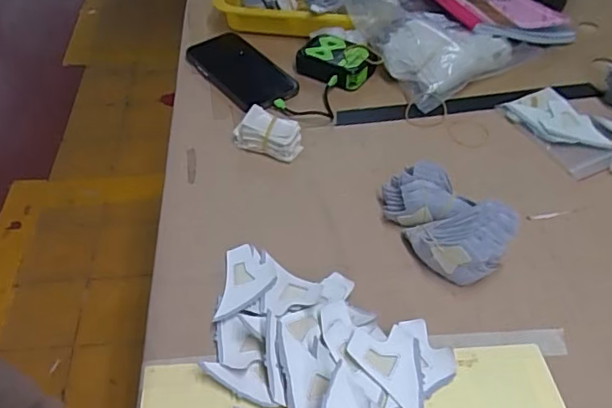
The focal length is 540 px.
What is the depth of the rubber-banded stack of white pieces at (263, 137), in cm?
59.7
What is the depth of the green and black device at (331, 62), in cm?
68.2
